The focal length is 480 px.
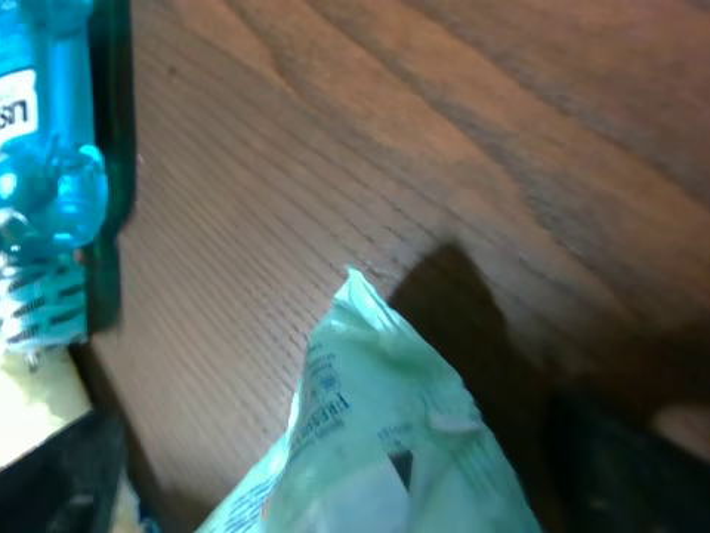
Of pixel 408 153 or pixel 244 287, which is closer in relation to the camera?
pixel 408 153

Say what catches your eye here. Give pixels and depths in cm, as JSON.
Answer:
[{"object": "mouthwash bottle", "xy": [25, 133], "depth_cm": 16.9}, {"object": "table", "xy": [478, 133], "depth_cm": 10.9}]

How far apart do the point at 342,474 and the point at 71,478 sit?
4.4cm

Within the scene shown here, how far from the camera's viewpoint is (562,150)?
0.099 metres

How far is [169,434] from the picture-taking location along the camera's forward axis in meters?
0.173

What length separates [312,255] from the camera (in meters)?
0.135

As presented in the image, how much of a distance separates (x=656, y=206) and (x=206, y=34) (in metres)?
0.143

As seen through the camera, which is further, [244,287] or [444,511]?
[244,287]

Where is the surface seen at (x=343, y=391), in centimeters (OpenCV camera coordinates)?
(-0.2, 2.4, 9.3)

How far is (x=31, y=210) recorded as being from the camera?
0.168 meters

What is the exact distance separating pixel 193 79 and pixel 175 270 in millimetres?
68

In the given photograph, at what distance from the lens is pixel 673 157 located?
0.293 ft

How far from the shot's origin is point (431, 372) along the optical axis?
101mm

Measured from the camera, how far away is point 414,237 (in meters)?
0.117

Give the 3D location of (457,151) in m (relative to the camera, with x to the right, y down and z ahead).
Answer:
(0.023, -0.026, 0.111)

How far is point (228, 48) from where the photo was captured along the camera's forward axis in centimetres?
15.3

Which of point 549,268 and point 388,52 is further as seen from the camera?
point 388,52

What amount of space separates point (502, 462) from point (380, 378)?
29mm
